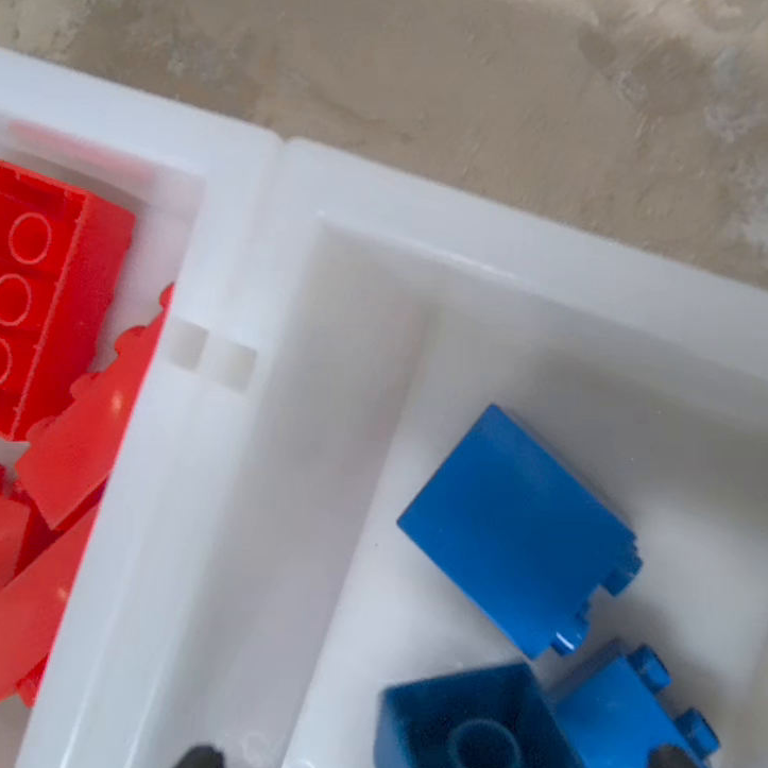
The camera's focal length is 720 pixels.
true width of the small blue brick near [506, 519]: 4 cm.
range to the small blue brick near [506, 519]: 15 cm.
